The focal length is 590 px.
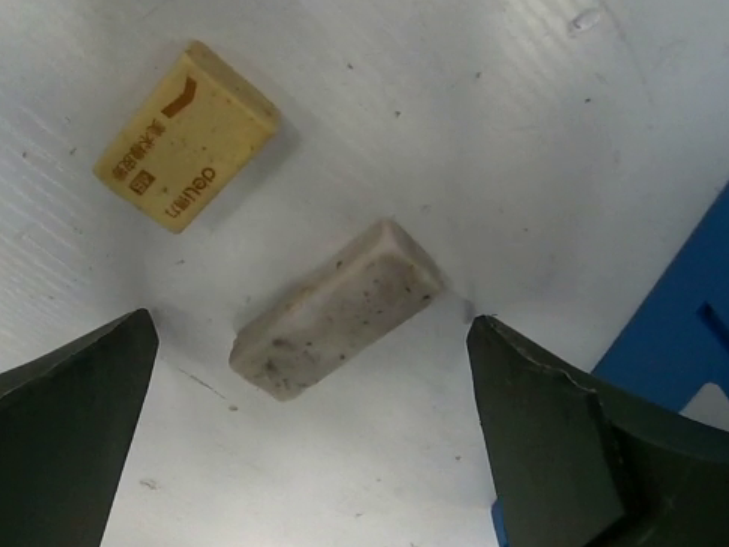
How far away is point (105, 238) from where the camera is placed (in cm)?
13.6

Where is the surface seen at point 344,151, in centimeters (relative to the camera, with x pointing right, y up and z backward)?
(-0.4, 2.6, -12.6)

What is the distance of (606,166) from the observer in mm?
132

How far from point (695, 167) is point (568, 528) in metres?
0.09

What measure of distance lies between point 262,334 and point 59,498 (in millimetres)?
60

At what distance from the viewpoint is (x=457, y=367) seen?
0.549 ft

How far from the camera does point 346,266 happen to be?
0.446 feet

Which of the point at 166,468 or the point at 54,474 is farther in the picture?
the point at 166,468

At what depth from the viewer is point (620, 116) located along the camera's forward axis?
125 mm

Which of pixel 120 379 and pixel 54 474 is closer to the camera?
pixel 54 474

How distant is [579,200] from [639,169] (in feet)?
0.05

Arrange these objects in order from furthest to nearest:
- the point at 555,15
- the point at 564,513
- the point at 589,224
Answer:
the point at 589,224
the point at 555,15
the point at 564,513

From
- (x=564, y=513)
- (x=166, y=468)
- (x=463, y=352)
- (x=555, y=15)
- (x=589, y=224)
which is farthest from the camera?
(x=166, y=468)

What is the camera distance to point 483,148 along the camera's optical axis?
0.13 metres

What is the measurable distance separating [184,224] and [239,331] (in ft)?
0.14

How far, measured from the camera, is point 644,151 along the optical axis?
13.0cm

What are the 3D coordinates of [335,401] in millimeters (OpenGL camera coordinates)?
(-8, -37, -173)

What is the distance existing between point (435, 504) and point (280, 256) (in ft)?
0.38

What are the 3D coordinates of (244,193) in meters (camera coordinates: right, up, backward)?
(-0.027, 0.018, -0.131)

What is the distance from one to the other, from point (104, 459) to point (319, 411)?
71 millimetres

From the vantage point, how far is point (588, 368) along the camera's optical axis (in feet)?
0.56

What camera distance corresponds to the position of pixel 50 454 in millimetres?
93

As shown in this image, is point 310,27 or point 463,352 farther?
point 463,352
